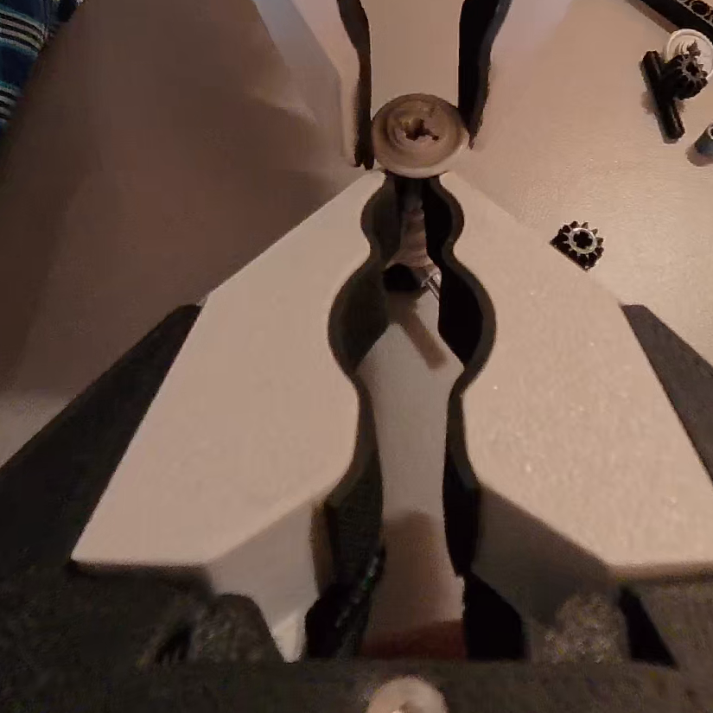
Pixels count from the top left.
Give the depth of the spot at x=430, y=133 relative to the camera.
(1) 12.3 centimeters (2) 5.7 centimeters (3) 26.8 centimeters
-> 1
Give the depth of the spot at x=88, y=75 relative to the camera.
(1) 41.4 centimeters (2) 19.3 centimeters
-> 2
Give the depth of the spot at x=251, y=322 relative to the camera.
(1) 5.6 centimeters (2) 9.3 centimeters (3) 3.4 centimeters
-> 2
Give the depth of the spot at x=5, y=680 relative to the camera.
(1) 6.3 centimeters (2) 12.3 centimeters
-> 1
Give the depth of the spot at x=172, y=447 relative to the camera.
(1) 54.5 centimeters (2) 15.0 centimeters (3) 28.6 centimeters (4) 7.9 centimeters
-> 4
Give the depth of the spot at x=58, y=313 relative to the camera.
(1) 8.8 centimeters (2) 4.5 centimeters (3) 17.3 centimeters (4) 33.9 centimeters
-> 3
